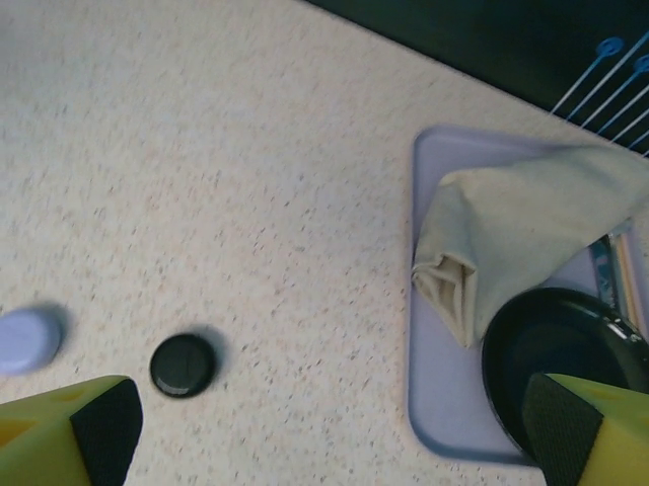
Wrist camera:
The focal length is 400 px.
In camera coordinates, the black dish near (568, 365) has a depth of 32 cm.
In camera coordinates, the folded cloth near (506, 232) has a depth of 35 cm.
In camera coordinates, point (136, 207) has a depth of 36 cm.
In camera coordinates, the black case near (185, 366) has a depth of 29 cm.
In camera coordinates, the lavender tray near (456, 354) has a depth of 33 cm.
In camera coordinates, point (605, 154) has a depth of 37 cm.
